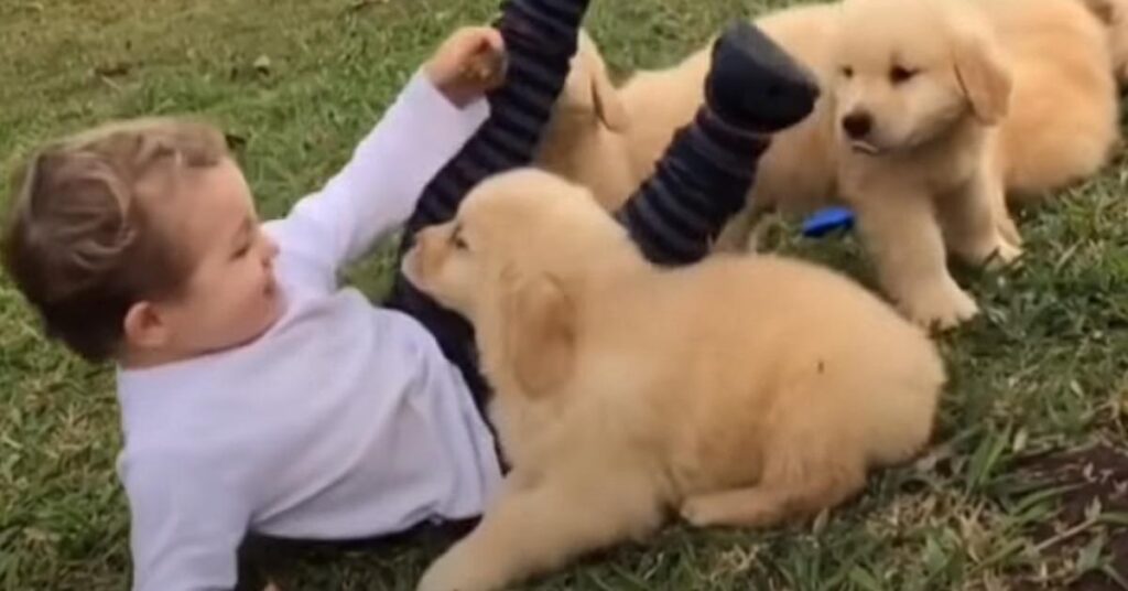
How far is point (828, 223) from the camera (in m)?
4.105
